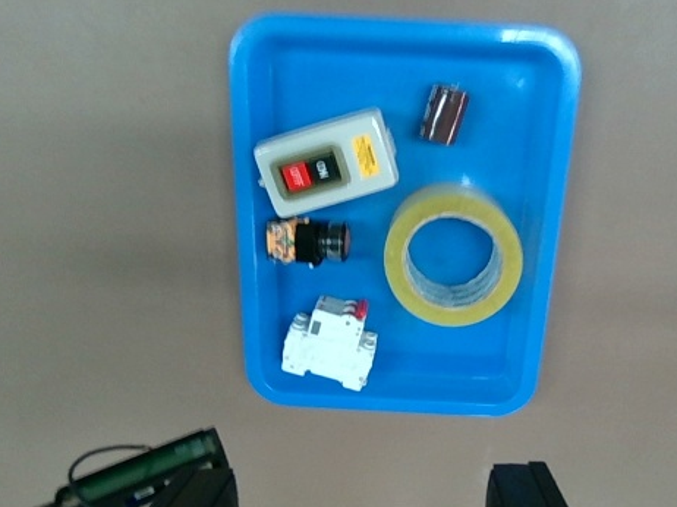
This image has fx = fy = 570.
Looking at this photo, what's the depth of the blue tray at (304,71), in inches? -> Roughly 17.8 inches.
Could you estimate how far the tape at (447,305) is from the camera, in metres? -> Roughly 0.478 metres.
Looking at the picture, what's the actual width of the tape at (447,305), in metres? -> Roughly 0.111 metres.
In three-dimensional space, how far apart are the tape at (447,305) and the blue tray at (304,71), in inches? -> Roughly 8.8 inches.
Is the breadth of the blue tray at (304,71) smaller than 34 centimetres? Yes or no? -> Yes.
